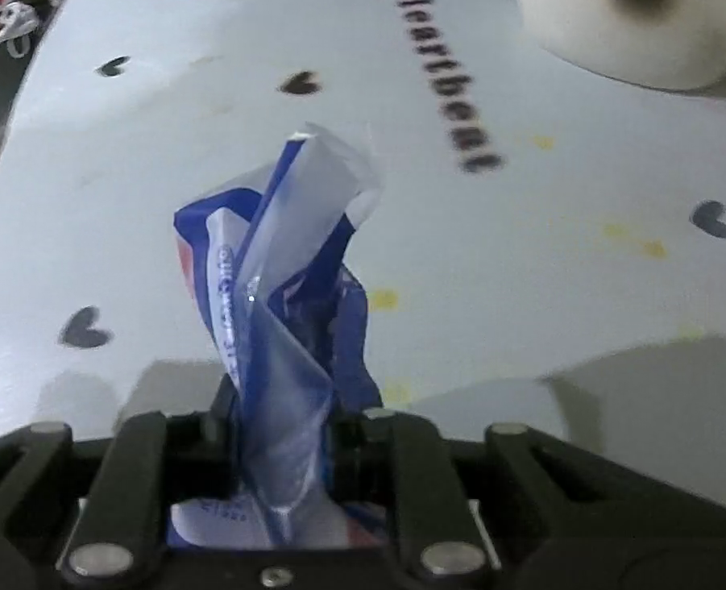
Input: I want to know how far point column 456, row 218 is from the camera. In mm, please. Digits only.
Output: 326
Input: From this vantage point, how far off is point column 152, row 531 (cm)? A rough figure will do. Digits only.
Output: 6
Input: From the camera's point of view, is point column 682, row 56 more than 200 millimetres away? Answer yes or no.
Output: Yes
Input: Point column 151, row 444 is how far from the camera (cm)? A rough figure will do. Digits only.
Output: 8
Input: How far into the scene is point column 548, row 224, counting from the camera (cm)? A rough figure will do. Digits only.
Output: 32
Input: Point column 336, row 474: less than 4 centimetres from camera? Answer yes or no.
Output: No
